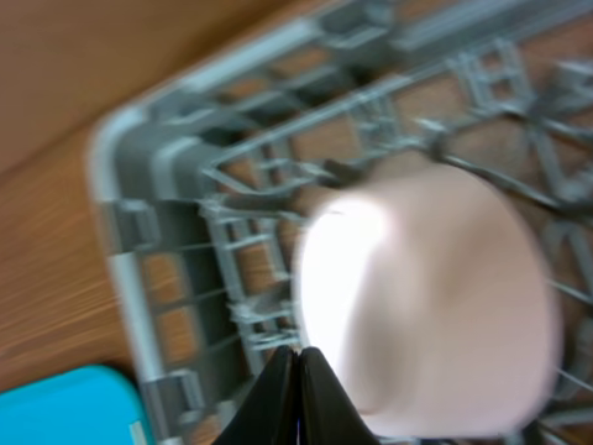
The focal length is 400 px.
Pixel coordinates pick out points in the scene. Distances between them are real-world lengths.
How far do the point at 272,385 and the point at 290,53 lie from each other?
0.491 feet

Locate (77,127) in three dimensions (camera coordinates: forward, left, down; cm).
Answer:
(34.2, 18.9, -8.1)

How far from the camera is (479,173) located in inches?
8.91

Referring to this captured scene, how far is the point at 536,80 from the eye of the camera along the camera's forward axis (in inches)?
8.44

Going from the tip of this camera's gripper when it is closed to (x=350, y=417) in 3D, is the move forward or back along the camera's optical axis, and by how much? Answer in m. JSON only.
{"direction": "back", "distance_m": 0.033}

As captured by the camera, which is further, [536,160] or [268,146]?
[268,146]

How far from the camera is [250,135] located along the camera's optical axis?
0.873 ft

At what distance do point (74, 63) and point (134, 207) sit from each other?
0.385ft

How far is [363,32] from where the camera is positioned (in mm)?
175

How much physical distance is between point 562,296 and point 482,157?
86 millimetres

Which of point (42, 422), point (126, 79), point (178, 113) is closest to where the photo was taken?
point (178, 113)

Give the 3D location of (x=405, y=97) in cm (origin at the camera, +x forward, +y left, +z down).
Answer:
(24.4, -6.7, -7.7)

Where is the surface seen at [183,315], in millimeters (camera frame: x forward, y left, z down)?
(228, 64, 53)

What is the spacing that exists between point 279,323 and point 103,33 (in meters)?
0.21

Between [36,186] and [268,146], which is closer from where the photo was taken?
[268,146]

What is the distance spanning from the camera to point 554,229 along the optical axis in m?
0.21

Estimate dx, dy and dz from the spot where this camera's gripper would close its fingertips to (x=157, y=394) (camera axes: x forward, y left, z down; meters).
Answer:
(0.104, 0.069, 0.051)

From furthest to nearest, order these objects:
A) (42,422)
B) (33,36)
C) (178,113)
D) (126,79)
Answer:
(42,422), (126,79), (33,36), (178,113)

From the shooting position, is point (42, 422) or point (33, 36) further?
point (42, 422)

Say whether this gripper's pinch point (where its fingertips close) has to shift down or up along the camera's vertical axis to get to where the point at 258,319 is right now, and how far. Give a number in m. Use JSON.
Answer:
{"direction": "down", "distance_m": 0.030}

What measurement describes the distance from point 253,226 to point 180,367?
0.10 m

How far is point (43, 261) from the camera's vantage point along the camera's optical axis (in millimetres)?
368

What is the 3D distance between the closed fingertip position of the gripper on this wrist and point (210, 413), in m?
0.15

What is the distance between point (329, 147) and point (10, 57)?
200 millimetres

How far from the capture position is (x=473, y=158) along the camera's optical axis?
230 mm

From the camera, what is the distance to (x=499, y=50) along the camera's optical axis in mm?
216

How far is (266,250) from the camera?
0.908 ft
